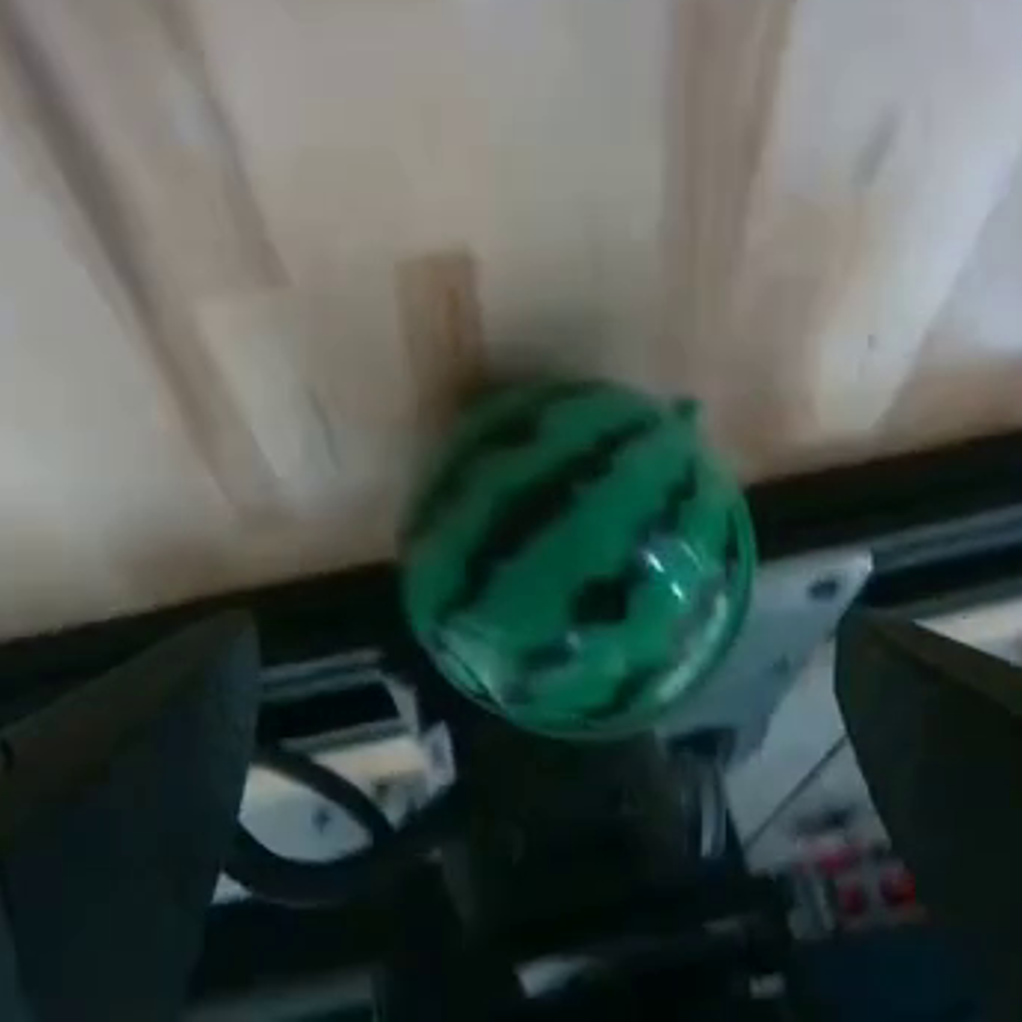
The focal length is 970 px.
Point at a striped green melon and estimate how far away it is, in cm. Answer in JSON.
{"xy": [576, 558], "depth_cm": 14.4}
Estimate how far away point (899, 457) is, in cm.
23.1
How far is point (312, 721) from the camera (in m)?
0.24
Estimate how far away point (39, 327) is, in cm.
14.2
